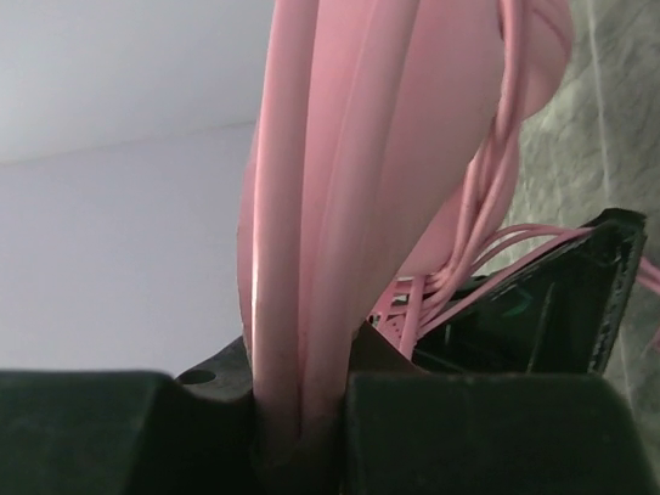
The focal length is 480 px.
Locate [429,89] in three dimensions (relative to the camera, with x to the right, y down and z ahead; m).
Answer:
(0.022, -0.035, 0.105)

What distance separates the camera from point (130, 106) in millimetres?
843

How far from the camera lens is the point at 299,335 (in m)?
0.076

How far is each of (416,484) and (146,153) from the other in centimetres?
101.6

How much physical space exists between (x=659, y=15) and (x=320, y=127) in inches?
7.52

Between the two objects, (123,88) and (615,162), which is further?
(123,88)

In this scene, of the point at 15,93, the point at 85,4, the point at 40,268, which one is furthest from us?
the point at 40,268

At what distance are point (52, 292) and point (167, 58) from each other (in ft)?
1.534

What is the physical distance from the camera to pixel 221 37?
725mm

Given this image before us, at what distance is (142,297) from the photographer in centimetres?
88.0

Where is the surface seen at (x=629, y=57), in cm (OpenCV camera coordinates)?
(13.7, -8.7, 21.1)

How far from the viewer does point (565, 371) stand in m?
0.195

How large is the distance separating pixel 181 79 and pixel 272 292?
2.707ft

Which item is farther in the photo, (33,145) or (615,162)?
(33,145)

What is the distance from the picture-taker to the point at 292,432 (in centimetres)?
6.9

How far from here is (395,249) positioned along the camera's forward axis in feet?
0.345

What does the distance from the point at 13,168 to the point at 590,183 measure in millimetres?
1017

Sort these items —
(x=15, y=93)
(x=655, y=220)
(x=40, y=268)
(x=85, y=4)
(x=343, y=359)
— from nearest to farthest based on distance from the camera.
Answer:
1. (x=343, y=359)
2. (x=655, y=220)
3. (x=85, y=4)
4. (x=15, y=93)
5. (x=40, y=268)

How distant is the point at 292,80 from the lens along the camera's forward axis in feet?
0.248

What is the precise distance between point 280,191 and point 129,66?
0.787 meters

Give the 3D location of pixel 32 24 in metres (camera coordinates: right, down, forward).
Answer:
(-0.396, -0.296, 0.625)

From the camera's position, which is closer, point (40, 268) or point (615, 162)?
point (615, 162)

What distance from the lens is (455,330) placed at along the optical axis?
0.223m
